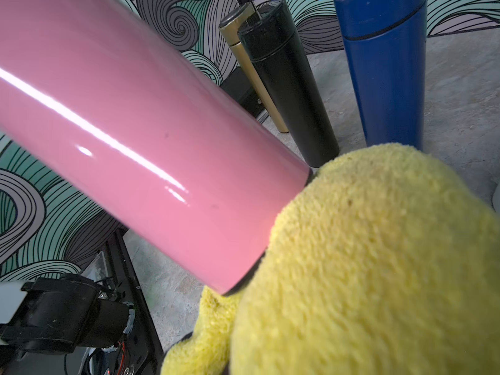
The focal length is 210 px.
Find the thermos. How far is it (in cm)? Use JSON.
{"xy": [150, 155], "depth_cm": 6.1}
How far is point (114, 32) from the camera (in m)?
0.064
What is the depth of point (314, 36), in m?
0.639
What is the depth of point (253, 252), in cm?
6.4
